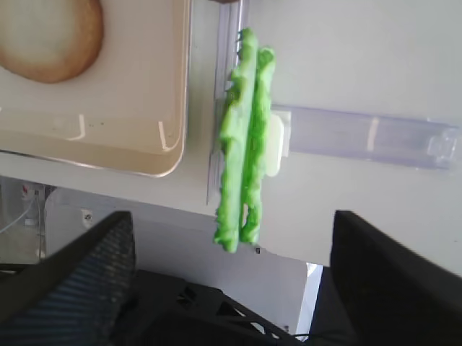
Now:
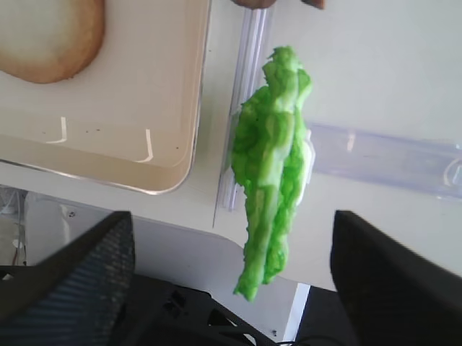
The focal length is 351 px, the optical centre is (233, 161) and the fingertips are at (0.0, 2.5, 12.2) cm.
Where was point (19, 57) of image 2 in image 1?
[31, 61]
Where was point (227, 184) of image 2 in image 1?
[217, 165]
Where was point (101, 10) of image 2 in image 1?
[99, 16]
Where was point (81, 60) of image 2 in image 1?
[84, 60]
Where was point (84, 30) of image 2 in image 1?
[85, 33]
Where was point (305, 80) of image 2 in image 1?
[269, 58]
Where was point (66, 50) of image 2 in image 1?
[70, 51]
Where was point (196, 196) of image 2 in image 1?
[190, 179]
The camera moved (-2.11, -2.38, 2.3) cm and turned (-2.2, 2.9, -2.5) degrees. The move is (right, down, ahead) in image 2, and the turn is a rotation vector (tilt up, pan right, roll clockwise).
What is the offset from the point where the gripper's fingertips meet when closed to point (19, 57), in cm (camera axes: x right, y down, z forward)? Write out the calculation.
Match in image 1: (31, 61)
Lens distortion: small
With the camera's turn undone = (31, 61) rotated by (2.2, -2.9, 2.5) degrees = (9, 33)
Shift in y = 33 - 57 = -24 px
Pixels from centre = 33 - 161 = -128 px
Depth = (focal length · move down - pixels from centre · move ahead) / shift = (351 · (-2.38) - (-128) · 2.3) / (-24) = (-835.38 - (-294.4)) / (-24) = -540.98 / (-24) = 22.5 cm
Right of the camera ≈ -13.5 cm
Down from the camera ≈ -6.6 cm
Offset = (right, down, depth) - fingertips = (-13.5, -6.6, 22.5) - (0.0, 2.5, 12.2) = (-13.5, -9.1, 10.3) cm
Would closing now pinch that exact spot? no
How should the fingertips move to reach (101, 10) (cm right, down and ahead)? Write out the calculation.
Match in image 1: (99, 16)
Lens distortion: small
With the camera's turn undone = (99, 16) rotated by (2.2, -2.9, 2.5) degrees = (83, -10)
Shift in y = -10 - 10 = -20 px
Pixels from centre = -10 - 161 = -171 px
Depth = (focal length · move down - pixels from centre · move ahead) / shift = (351 · (-2.38) - (-171) · 2.3) / (-20) = (-835.38 - (-393.3)) / (-20) = -442.08 / (-20) = 22.1 cm
Right of the camera ≈ -8.2 cm
Down from the camera ≈ -9.4 cm
Offset = (right, down, depth) - fingertips = (-8.2, -9.4, 22.1) - (0.0, 2.5, 12.2) = (-8.2, -11.9, 9.9) cm
Would closing now pinch that exact spot? no
